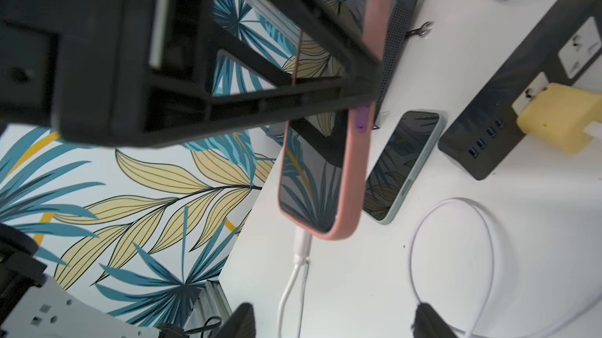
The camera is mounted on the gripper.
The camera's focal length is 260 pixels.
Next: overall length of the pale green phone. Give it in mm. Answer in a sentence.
From one end to the other, the pale green phone is roughly 147 mm.
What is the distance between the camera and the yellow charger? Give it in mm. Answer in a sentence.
Looking through the camera, the yellow charger is about 197 mm away.
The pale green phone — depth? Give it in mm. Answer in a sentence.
The depth of the pale green phone is 334 mm.
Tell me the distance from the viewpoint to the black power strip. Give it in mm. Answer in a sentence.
The black power strip has a depth from the camera of 217 mm.
